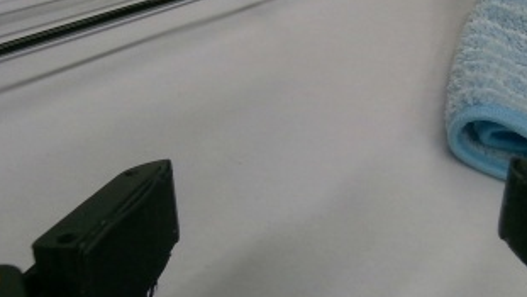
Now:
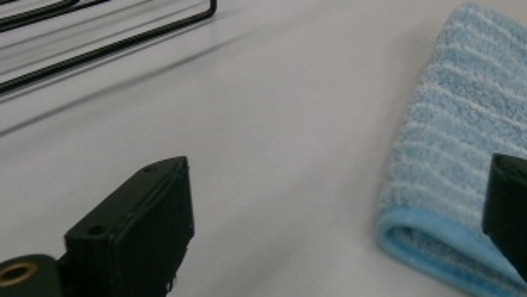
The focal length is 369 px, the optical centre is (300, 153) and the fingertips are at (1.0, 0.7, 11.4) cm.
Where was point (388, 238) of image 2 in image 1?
[459, 142]
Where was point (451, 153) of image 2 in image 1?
[509, 70]
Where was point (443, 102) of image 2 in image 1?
[494, 33]
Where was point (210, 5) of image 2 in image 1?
out of view
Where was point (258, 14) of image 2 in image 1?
out of view
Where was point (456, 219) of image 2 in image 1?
[526, 113]
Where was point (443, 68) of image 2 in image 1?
[491, 5]
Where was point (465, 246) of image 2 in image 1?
out of view
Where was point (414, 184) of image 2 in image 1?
[482, 87]
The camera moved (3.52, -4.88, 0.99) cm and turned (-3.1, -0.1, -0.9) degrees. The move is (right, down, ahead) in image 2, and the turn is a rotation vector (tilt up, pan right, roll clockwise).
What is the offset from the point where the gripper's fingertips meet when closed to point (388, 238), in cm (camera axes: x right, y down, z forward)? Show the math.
Match in image 1: (459, 142)
Lens distortion: small
Corrected for the turn = (459, 142) rotated by (3.1, 0.1, 0.9) degrees = (461, 124)
Disparity in y = 124 - 238 = -114 px
Pixels from centre = 124 - 153 = -29 px
Depth = (focal length * move down - pixels from centre * move ahead) / disparity = (369 * (-4.88) - (-29) * 0.99) / (-114) = (-1800.72 - (-28.71)) / (-114) = -1772.01 / (-114) = 15.5 cm
Right of the camera = (x - centre x) * depth / focal length = (388 - 300) * 15.5 / 369 = 3.7 cm
Down from the camera = (y - centre y) * depth / focal length = (238 - 153) * 15.5 / 369 = 3.6 cm
Offset = (right, down, depth) - fingertips = (3.7, 3.6, 15.5) - (1.0, 0.7, 11.4) = (2.7, 2.9, 4.1) cm
Would the fingertips close on that exact spot? no
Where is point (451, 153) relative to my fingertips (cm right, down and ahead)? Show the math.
Match in image 1: (509, 70)
Lens distortion: small
Corrected for the turn = (509, 70) rotated by (3.1, 0.1, 0.9) degrees = (514, 52)
Disparity in y = 52 - 153 = -101 px
Pixels from centre = 52 - 153 = -101 px
Depth = (focal length * move down - pixels from centre * move ahead) / disparity = (369 * (-4.88) - (-101) * 0.99) / (-101) = (-1800.72 - (-99.99)) / (-101) = -1700.73 / (-101) = 16.8 cm
Right of the camera = (x - centre x) * depth / focal length = (451 - 300) * 16.8 / 369 = 6.9 cm
Down from the camera = (y - centre y) * depth / focal length = (153 - 153) * 16.8 / 369 = 0.0 cm
Offset = (right, down, depth) - fingertips = (6.9, 0.0, 16.8) - (1.0, 0.7, 11.4) = (5.9, -0.7, 5.4) cm
Would the fingertips close on that exact spot? no
